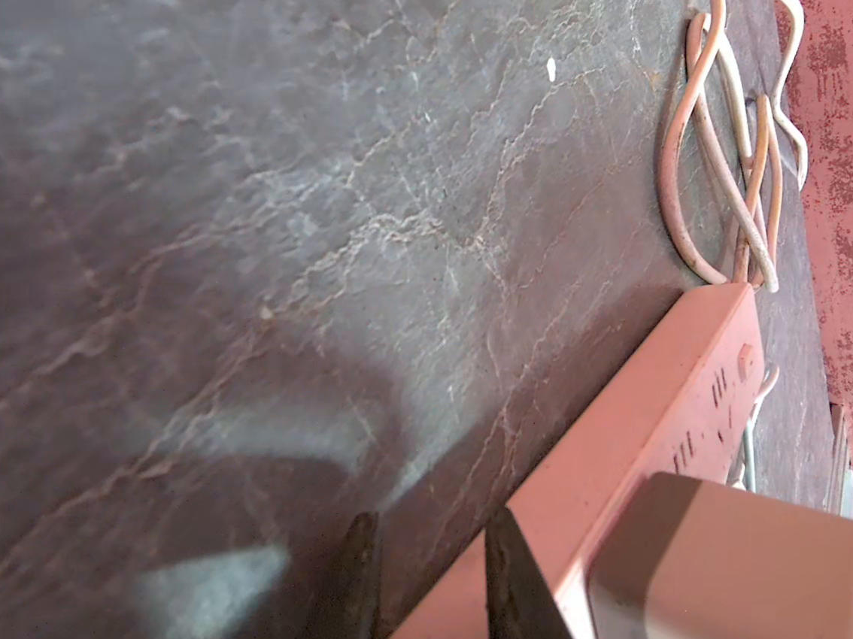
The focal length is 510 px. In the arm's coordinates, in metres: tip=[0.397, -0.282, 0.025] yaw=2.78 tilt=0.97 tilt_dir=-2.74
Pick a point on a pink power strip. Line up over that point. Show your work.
Pink power strip: at (666, 416)
Where the gripper would land: (387, 517)
Error right in the picture ≈ 0.081 m
Error up in the picture ≈ 0.011 m
Picture right, in the arm's axes = (cos(yaw), sin(yaw)) = (cos(2.78), sin(2.78)) = (-0.935, 0.354)
Picture up, in the arm's axes = (-sin(yaw), cos(yaw)) = (-0.354, -0.935)
Move = error right * picture right + error up * picture up = 0.081 * (-0.935, 0.354) + 0.011 * (-0.354, -0.935) = (-0.080, 0.018) m
Target = tip + move = (0.397, -0.282) + (-0.080, 0.018) = (0.317, -0.264) m
Length of the move = sqrt((-0.080)^2 + 0.018^2) = 0.082 m
Lined up before the move (within 0.02 m)? 0.082 >= 0.02, so no
